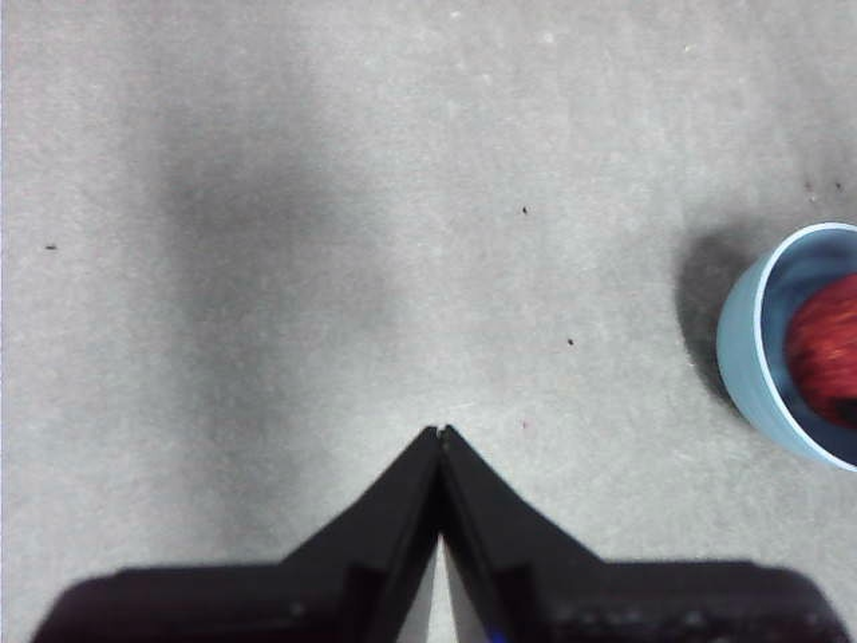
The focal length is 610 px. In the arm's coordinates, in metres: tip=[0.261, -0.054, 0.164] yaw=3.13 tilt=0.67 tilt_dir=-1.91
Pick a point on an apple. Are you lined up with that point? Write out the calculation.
Apple: pixel (824, 348)
Where the gripper would land if lowered vertically: (357, 481)
Offset right in the image ≈ 0.223 m
Offset up in the image ≈ 0.063 m
Image right, in the arm's axes = (cos(yaw), sin(yaw)) = (cos(3.13), sin(3.13)) = (-1.000, 0.012)
Image up, in the arm's axes = (-sin(yaw), cos(yaw)) = (-0.012, -1.000)
Move = offset right × image right + offset up × image up = 0.223 × (-1.000, 0.012) + 0.063 × (-0.012, -1.000) = (-0.224, -0.060) m
Target = tip + move = (0.261, -0.054) + (-0.224, -0.060) = (0.037, -0.114) m
Distance to move = √((-0.224)² + (-0.060)²) = 0.232 m
Lined up (within 0.02 m)? 0.232 ≥ 0.02, so no
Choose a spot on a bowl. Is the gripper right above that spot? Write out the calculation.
Bowl: pixel (757, 348)
Where the gripper would land if lowered vertically: (357, 481)
Offset right in the image ≈ 0.167 m
Offset up in the image ≈ 0.056 m
Image right, in the arm's axes = (cos(yaw), sin(yaw)) = (cos(3.13), sin(3.13)) = (-1.000, 0.012)
Image up, in the arm's axes = (-sin(yaw), cos(yaw)) = (-0.012, -1.000)
Move = offset right × image right + offset up × image up = 0.167 × (-1.000, 0.012) + 0.056 × (-0.012, -1.000) = (-0.168, -0.054) m
Target = tip + move = (0.261, -0.054) + (-0.168, -0.054) = (0.093, -0.108) m
Distance to move = √((-0.168)² + (-0.054)²) = 0.176 m
Lined up (within 0.02 m)? 0.176 ≥ 0.02, so no
